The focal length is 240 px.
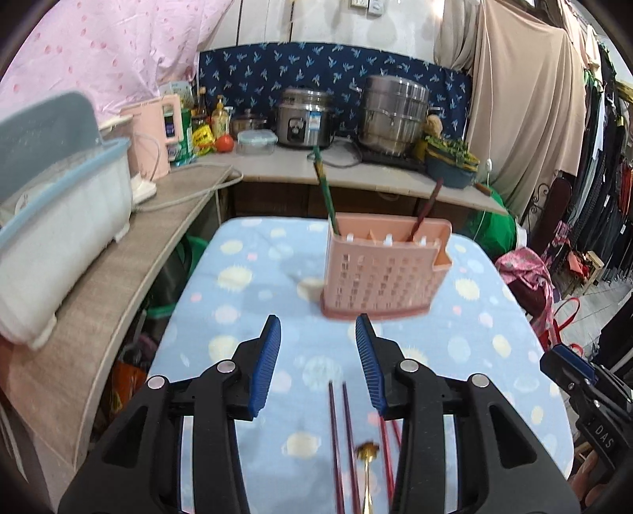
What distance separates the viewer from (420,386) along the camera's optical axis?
0.210 feet

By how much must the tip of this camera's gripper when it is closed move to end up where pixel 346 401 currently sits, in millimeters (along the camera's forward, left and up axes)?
(130, -37, -143)

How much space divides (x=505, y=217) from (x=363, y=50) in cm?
106.0

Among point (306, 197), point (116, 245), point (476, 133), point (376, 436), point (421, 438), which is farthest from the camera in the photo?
point (476, 133)

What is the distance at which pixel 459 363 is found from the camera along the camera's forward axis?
0.974 feet

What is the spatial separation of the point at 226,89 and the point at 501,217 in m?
1.503

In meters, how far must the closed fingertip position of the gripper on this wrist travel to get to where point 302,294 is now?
0.267

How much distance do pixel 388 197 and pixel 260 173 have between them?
0.460m

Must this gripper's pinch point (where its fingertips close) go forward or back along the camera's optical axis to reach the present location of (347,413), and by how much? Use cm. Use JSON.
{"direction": "forward", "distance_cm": 11.6}

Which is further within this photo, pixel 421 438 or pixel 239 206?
pixel 239 206

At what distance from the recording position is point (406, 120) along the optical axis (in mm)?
766

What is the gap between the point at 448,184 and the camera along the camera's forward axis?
82.8cm

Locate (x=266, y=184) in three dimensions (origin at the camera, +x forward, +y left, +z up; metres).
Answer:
(0.830, 0.181, 0.255)

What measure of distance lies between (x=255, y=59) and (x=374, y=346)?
1.309m

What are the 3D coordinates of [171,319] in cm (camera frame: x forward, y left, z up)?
(32.5, 22.9, -10.0)

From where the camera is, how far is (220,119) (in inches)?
35.40

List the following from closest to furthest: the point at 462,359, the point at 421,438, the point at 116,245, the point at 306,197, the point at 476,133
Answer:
the point at 421,438
the point at 462,359
the point at 116,245
the point at 306,197
the point at 476,133

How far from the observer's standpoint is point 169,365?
26.4 cm

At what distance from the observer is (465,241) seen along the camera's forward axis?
58.0cm

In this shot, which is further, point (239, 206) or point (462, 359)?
point (239, 206)

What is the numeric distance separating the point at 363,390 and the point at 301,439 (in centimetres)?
10.0

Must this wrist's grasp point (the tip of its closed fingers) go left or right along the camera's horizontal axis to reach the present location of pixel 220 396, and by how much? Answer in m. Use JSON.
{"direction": "left", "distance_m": 0.029}

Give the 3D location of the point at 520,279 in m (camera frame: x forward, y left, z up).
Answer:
(0.863, -0.979, -0.112)

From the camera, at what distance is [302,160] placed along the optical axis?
830 millimetres

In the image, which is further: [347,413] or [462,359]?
[462,359]

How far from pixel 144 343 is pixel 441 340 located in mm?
634

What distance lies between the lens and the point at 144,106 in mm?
434
